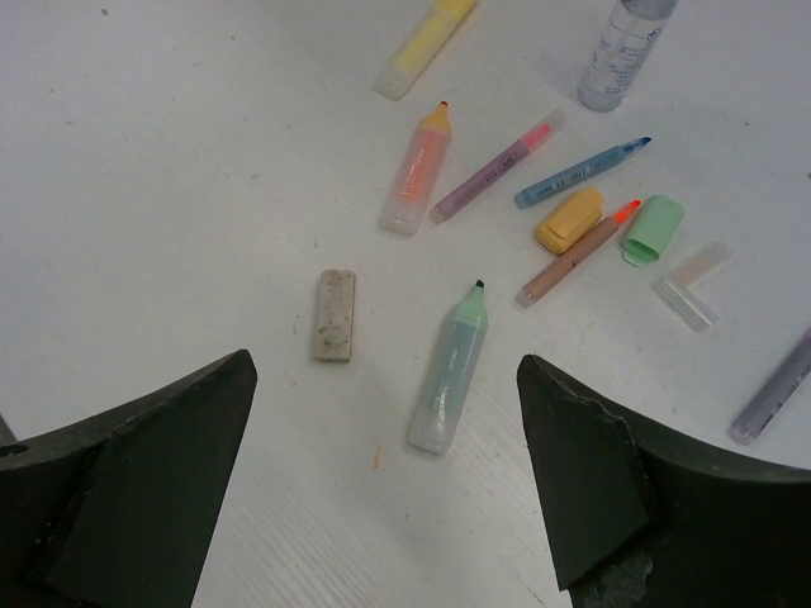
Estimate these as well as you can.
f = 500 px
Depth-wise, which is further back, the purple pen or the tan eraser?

the purple pen

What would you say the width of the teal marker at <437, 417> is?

around 23 mm

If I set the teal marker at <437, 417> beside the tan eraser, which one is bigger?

the teal marker

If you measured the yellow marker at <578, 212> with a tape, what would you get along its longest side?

around 48 mm

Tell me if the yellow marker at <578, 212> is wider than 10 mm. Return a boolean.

true

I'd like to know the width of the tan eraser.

around 21 mm

